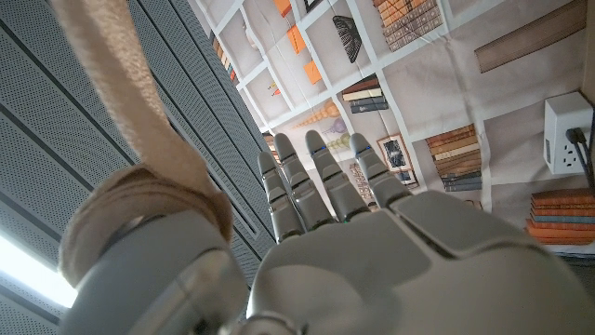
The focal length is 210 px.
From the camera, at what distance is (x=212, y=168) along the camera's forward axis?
1.433 m

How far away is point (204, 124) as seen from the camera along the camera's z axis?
1.424m

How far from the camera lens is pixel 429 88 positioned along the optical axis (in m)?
0.506

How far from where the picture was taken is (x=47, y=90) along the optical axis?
918 millimetres

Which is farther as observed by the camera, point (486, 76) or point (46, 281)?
point (46, 281)

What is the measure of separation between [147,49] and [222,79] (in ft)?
1.562

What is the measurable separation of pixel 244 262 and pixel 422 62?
58.87 inches

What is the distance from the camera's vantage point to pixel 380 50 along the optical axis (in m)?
0.515

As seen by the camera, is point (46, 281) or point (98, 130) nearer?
point (46, 281)

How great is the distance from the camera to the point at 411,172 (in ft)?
2.097

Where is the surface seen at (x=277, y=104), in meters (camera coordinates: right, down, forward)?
(-0.056, -0.226, 0.756)

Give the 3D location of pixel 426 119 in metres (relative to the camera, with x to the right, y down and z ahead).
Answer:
(0.350, -0.127, 0.545)

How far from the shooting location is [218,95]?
5.027 feet

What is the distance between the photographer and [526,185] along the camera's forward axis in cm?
52.4

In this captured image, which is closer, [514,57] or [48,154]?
[514,57]

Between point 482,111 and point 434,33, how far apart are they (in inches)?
7.92

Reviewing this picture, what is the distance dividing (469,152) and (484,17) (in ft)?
0.918

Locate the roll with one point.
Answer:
(139, 194)
